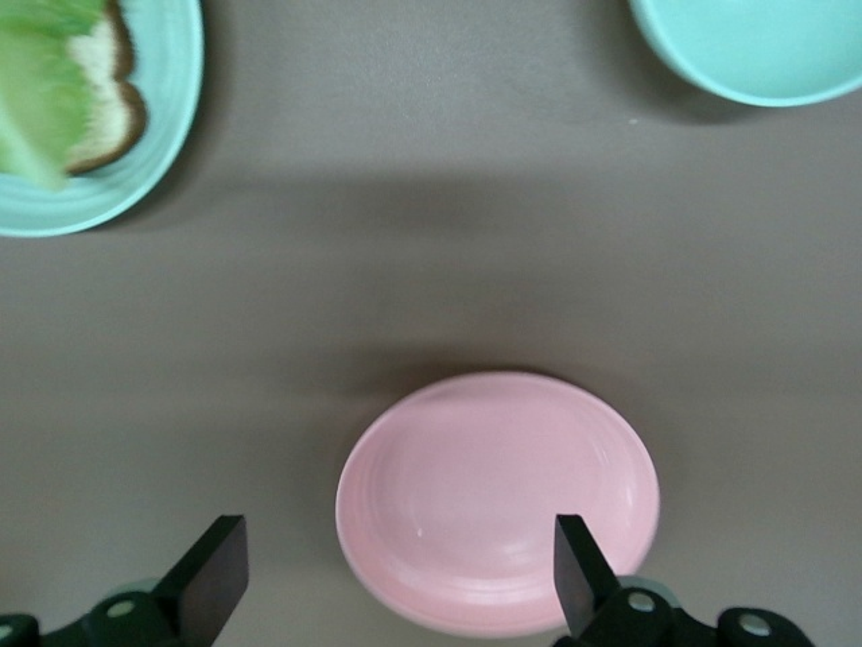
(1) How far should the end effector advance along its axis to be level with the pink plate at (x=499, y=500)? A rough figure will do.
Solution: Approximately 17 cm.
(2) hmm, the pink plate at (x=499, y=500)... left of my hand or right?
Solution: The pink plate at (x=499, y=500)? right.
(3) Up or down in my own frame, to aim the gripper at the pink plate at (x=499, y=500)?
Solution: It's down in the gripper's frame.
